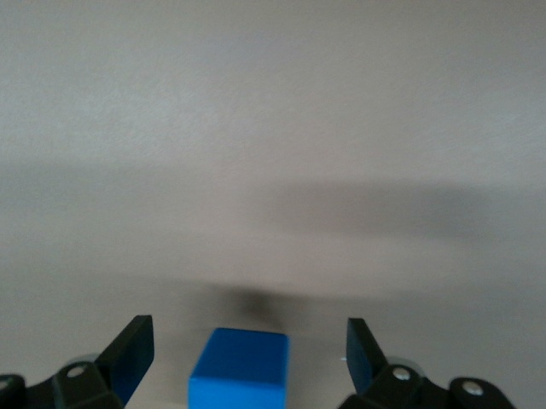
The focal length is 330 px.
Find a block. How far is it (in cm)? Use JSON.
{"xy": [241, 367], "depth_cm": 17.2}
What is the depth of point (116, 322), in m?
0.213
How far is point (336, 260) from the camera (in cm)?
19.7
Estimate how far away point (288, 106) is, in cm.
18.5
